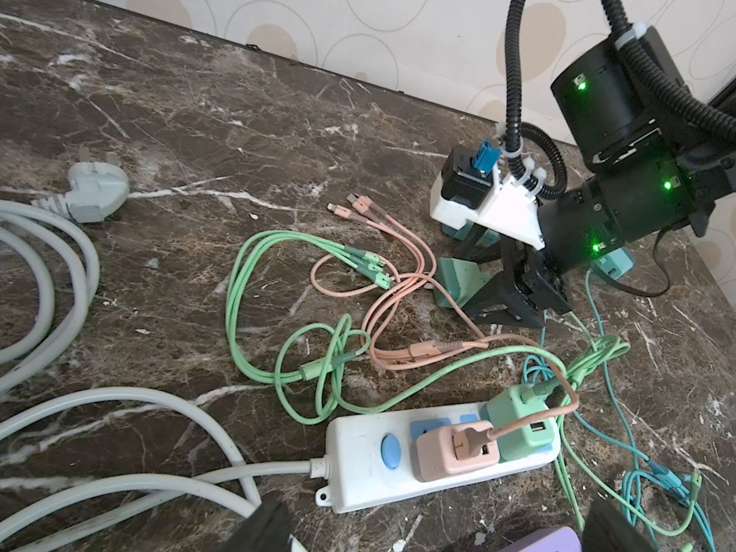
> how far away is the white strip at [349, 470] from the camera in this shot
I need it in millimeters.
It's roughly 241 millimeters from the lens.
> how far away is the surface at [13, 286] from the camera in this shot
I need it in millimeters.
It's roughly 273 millimeters from the lens.
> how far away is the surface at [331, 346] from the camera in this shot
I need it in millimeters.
It's roughly 282 millimeters from the lens.
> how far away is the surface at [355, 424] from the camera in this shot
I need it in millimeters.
It's roughly 256 millimeters from the lens.
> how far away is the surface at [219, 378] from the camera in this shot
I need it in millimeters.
It's roughly 278 millimeters from the lens.
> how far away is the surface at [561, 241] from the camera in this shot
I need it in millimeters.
It's roughly 285 millimeters from the lens.
